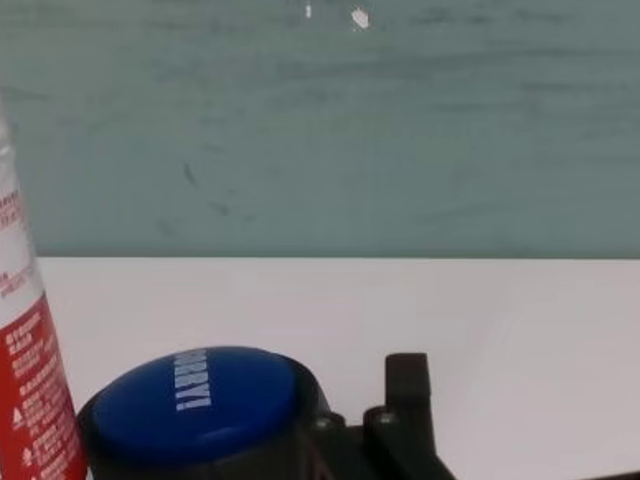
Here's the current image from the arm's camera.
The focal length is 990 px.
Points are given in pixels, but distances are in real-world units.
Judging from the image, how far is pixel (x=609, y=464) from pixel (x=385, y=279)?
7.6in
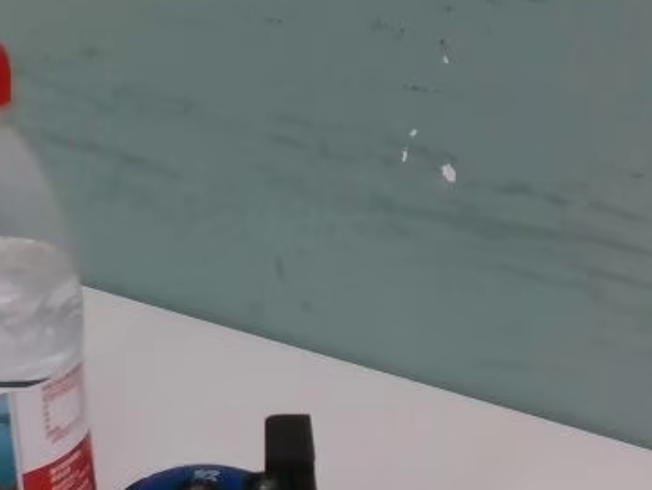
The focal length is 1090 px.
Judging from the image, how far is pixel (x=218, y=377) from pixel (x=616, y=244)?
9.1in
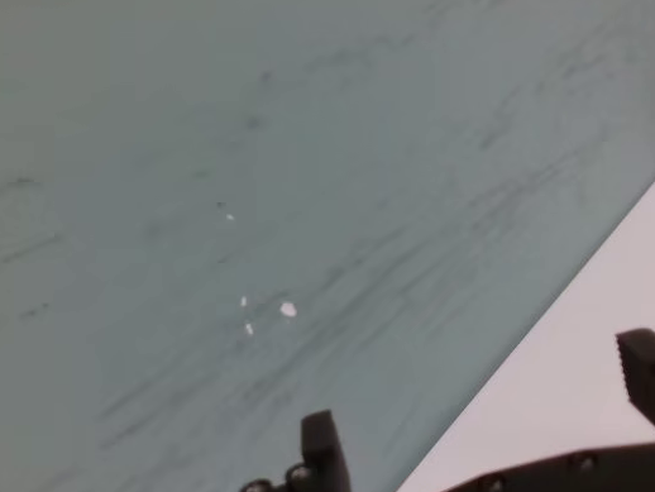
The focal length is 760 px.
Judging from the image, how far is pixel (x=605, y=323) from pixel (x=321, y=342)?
7.9in
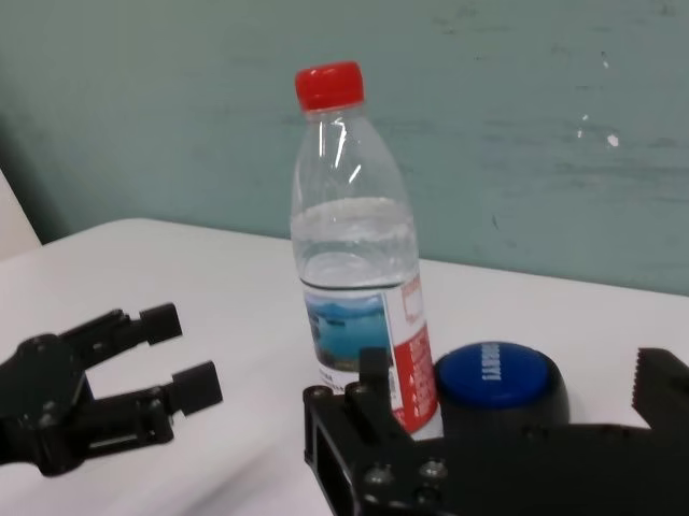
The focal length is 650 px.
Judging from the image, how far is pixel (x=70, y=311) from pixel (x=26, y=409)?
17.6in
